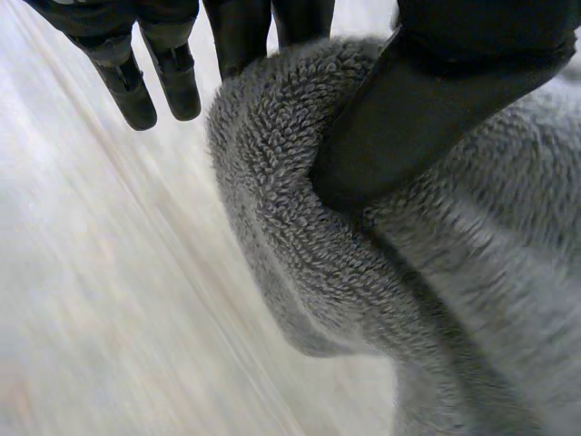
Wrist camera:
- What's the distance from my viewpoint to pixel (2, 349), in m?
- approx. 0.426 m
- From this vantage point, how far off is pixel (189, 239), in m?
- approx. 0.573 m
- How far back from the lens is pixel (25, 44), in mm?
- approx. 601 mm
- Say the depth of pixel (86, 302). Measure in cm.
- approx. 48.0 cm
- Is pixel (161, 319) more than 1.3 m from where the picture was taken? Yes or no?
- no
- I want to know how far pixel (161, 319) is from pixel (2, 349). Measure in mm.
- approx. 182 mm
